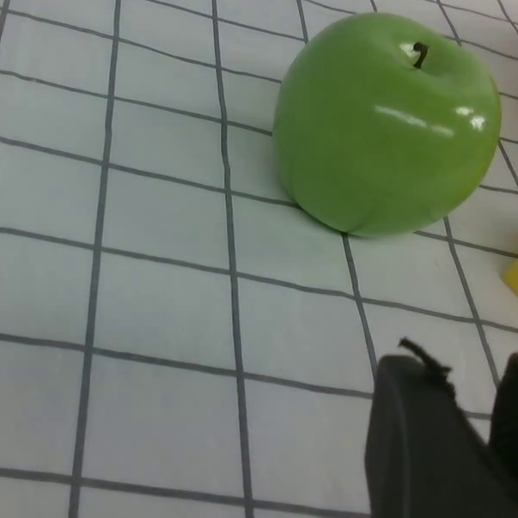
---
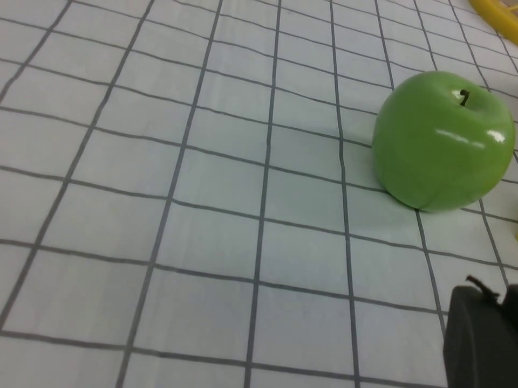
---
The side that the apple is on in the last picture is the right.
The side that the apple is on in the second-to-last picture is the right.
